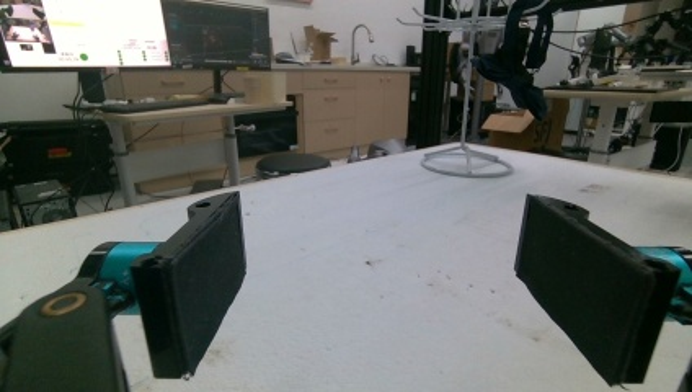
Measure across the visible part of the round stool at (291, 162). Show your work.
Physical span ≈ 30.2 cm
Endpoints: (257, 168), (323, 157)
Apparent span = √((323 - 257)² + (168 - 157)²) = 67 px
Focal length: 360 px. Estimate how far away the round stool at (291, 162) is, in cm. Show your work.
Distance = focal length · physical span / apparent span = 360 · 30.2 / 67 = 162.3 cm
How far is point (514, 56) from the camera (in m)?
0.44
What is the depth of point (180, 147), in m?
1.86
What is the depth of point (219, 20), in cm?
177.2
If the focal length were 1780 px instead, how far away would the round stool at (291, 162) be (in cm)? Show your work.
Distance = focal length · physical span / apparent span = 1780 · 30.2 / 67 = 802.3 cm
